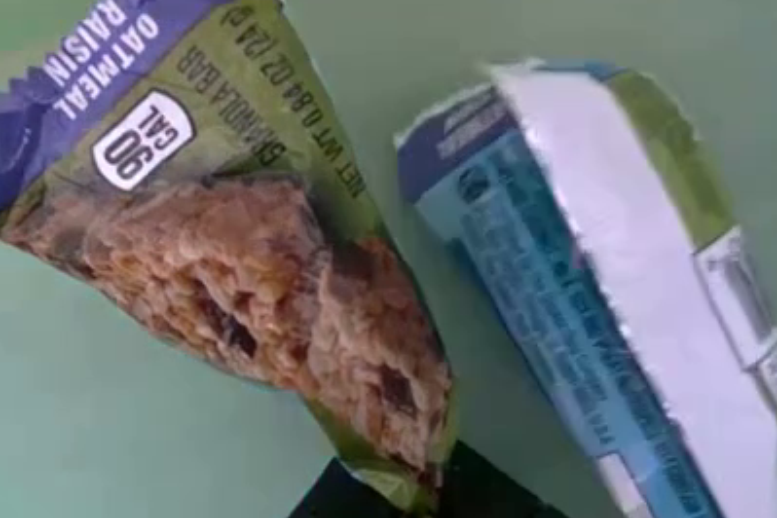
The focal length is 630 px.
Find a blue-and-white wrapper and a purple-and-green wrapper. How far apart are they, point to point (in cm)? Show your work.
Blue-and-white wrapper: pixel (628, 322), depth ~ 8.5 cm
Purple-and-green wrapper: pixel (217, 242), depth ~ 7.4 cm
Difference across the image ~ 5.4 cm
Depth difference = 8.5 - 7.4 = 1.1 cm
Straight-line distance = sqrt(difference across the image**2 + depth difference**2) = sqrt(5.4**2 + 1.1**2) = 5.5 cm
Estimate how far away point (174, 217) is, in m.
0.075
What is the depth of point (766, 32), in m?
0.099
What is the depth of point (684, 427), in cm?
8.9
